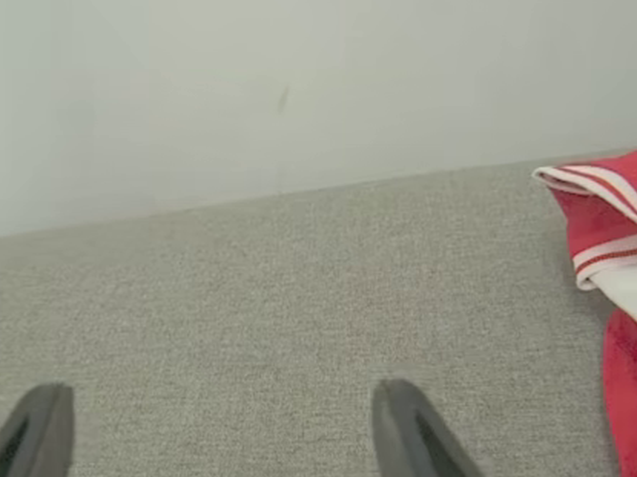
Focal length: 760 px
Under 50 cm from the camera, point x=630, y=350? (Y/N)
Y
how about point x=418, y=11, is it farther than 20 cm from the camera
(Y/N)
Y
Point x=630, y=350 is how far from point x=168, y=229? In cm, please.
23.5
